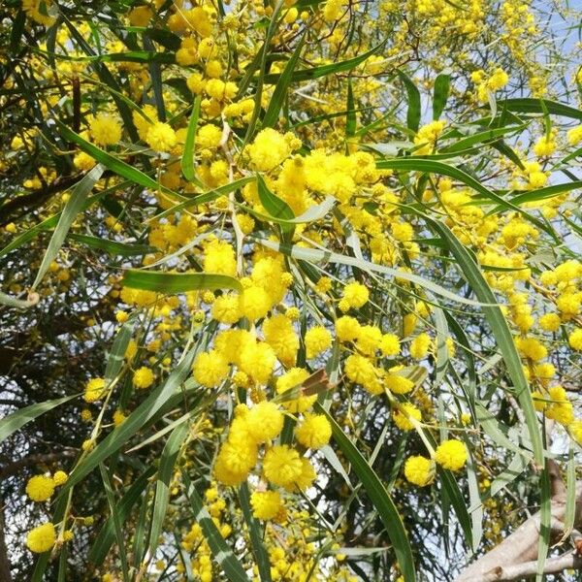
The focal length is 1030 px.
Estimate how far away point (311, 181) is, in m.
0.371
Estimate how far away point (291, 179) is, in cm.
37.2
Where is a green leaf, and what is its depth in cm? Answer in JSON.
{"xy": [497, 331], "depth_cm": 36.1}
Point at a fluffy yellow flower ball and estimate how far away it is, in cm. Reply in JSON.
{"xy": [265, 421], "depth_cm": 31.9}
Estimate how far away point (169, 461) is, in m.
0.373
